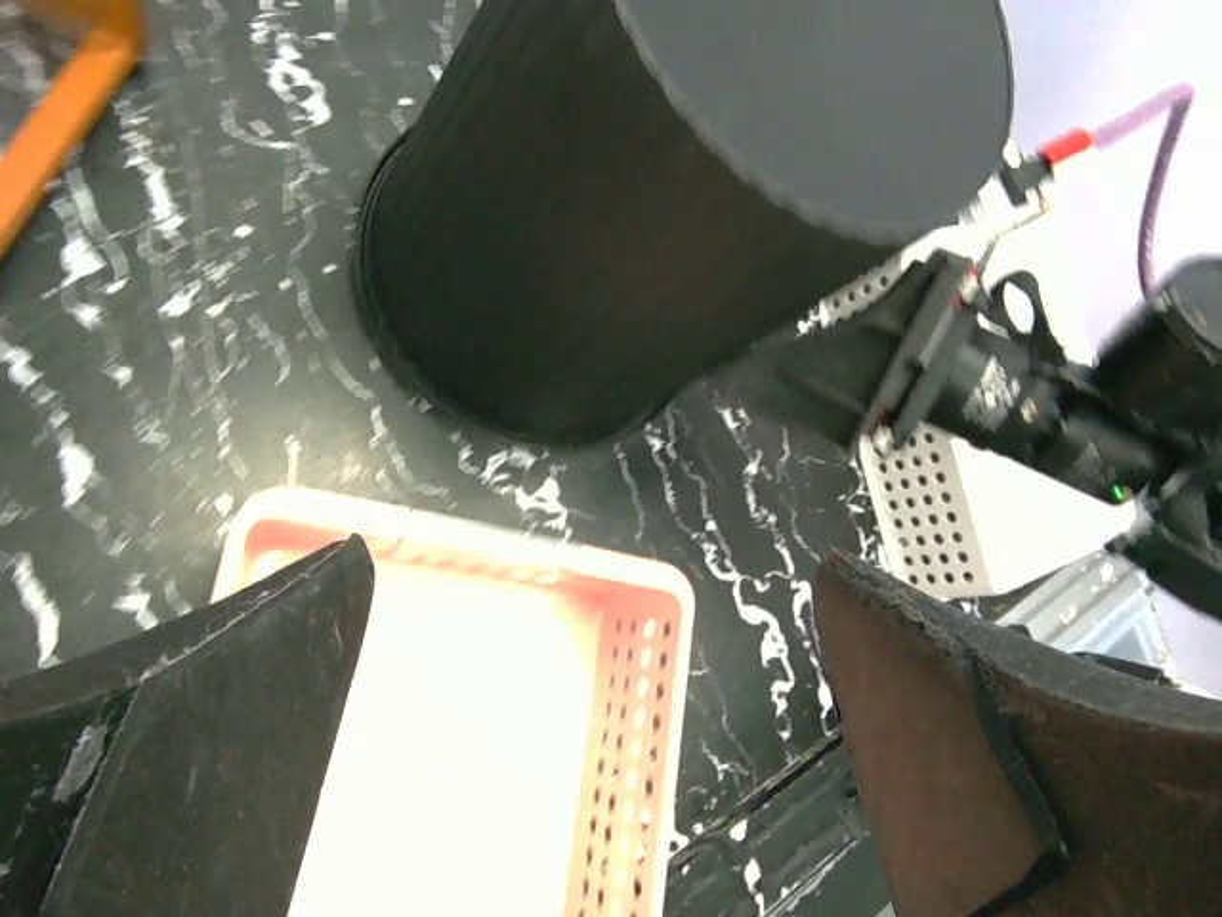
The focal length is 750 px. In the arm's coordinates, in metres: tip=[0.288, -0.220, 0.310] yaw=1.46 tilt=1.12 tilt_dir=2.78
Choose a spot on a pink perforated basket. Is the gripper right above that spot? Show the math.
Pink perforated basket: at (503, 772)
Spot straight below the gripper: (348, 585)
Gap right in the picture ≈ 0.080 m
Gap up in the picture ≈ -0.099 m
Picture right, in the arm's axes = (cos(yaw), sin(yaw)) = (cos(1.46), sin(1.46)) = (0.111, 0.994)
Picture up, in the arm's axes = (-sin(yaw), cos(yaw)) = (-0.994, 0.111)
Move = gap right · picture right + gap up · picture up = 0.080 · (0.111, 0.994) + (-0.099) · (-0.994, 0.111) = (0.107, 0.069) m
Target = tip + move = (0.288, -0.220) + (0.107, 0.069) = (0.395, -0.151) m
Length of the move = √(0.107² + 0.069²) = 0.127 m
Lined up (within 0.02 m)? 0.127 ≥ 0.02, so no
